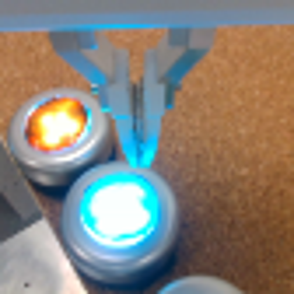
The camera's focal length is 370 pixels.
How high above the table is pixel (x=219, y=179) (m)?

0.000 meters.

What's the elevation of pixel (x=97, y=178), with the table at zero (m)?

0.040 meters.

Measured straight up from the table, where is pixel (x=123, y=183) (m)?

0.047 meters.

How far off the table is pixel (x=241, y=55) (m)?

0.000 meters.

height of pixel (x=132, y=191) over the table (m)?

0.047 meters.

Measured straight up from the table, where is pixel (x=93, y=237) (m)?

0.041 meters.

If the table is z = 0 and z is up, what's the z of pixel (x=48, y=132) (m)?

0.044 meters.

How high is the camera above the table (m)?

0.231 meters.

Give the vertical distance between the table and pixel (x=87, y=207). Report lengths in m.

0.046 meters.

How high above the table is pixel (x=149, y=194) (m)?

0.045 meters.

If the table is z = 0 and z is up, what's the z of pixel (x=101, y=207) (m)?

0.047 meters.

